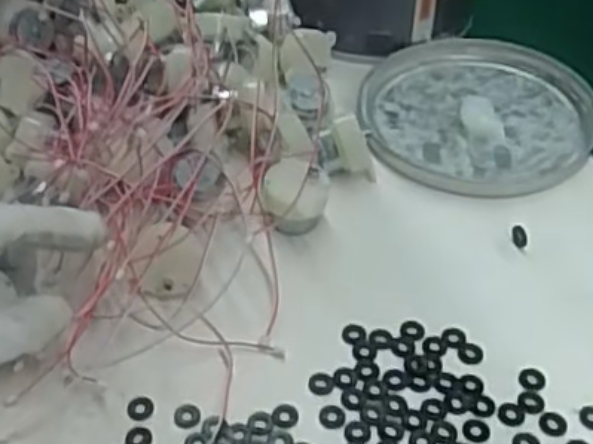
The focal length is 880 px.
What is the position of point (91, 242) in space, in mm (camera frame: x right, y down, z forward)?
(-89, 9, 381)

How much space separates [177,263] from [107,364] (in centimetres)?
5.5

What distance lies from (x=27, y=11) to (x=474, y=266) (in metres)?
0.285

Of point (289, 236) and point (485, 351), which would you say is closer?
point (485, 351)

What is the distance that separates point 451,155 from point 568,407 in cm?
16.3

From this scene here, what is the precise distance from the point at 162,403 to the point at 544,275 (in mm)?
188

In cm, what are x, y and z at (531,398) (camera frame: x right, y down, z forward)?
(9.6, 7.2, 37.1)

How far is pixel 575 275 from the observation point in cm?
42.2

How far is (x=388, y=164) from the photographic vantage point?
476 millimetres

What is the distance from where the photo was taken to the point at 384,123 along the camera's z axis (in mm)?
504

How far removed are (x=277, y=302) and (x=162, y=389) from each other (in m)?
0.067

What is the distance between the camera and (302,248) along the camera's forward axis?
17.16 inches

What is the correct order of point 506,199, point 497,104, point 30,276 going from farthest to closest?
point 497,104 > point 506,199 > point 30,276

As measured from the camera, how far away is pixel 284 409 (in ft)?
1.191

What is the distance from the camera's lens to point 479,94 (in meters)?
0.519

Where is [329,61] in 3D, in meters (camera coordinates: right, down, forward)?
(0.020, -0.096, 0.526)

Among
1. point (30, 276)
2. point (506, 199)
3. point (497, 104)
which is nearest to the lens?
point (30, 276)

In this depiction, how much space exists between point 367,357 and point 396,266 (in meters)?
0.057

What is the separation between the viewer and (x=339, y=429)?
35.8cm

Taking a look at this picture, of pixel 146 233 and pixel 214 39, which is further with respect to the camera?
pixel 214 39

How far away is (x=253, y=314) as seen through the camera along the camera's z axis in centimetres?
39.5

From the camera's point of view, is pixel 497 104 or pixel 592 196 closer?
pixel 592 196

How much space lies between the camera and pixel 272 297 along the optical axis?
0.406m
